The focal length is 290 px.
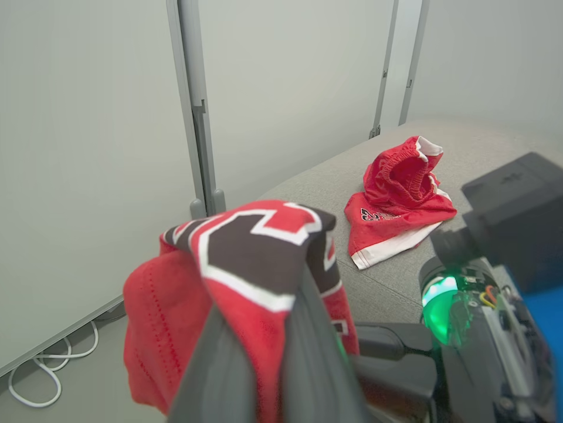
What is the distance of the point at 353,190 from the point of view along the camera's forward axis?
0.568 m

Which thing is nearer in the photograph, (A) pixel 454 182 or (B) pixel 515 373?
(B) pixel 515 373

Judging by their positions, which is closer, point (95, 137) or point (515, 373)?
point (515, 373)

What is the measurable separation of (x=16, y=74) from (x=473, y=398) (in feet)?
2.118

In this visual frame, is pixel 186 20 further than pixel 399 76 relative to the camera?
No

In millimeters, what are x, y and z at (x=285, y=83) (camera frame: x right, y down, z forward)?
(13, -405, 890)

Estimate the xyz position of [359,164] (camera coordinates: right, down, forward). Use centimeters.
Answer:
(18.6, -11.3, 68.1)

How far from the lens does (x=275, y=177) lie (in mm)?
1033

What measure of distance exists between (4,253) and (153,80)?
0.435 m

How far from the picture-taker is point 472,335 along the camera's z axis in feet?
0.394

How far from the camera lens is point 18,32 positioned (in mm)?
398

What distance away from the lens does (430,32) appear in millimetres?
1161

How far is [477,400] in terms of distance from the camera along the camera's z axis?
0.099 metres

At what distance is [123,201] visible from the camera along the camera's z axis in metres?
0.627

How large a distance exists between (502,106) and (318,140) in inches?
28.62

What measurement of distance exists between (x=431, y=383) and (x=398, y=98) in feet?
4.966

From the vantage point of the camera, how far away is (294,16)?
32.01 inches

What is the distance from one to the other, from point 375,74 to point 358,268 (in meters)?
1.185

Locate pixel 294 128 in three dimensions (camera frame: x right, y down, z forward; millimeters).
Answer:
(46, -295, 1008)

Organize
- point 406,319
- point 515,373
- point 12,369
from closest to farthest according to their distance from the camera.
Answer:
point 515,373
point 406,319
point 12,369

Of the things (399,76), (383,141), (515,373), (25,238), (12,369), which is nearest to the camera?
(515,373)

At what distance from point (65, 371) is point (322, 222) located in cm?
80.9

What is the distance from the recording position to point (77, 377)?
1.982ft
